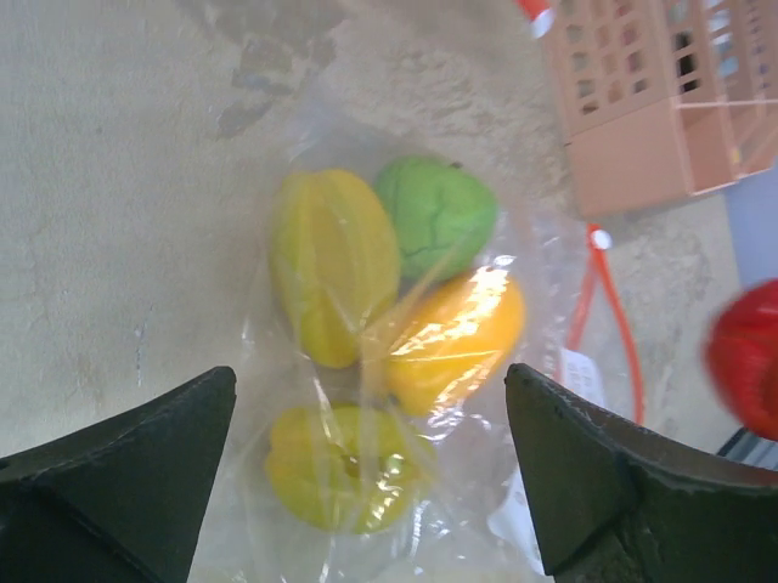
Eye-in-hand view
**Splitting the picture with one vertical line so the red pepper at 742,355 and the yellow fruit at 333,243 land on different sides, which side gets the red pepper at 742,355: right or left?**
right

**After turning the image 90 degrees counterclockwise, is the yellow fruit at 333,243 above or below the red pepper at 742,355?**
below

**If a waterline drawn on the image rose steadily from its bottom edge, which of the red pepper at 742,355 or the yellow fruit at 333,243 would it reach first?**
the red pepper

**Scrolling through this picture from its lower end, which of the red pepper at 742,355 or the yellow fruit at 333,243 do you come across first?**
the red pepper

